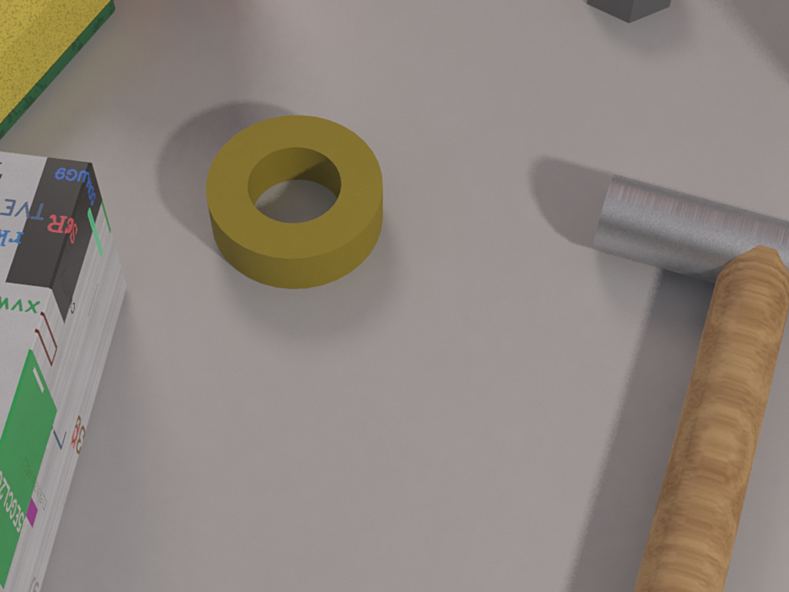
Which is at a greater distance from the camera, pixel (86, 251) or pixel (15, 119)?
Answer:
pixel (15, 119)
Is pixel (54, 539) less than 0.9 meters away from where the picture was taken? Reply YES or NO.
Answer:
YES
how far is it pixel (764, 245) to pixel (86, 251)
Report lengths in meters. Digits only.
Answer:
0.218
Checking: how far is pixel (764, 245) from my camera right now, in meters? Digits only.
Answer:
0.478
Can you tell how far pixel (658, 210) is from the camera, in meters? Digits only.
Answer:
0.484
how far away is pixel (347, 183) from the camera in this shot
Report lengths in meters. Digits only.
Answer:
0.498
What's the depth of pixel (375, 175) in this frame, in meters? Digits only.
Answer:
0.500
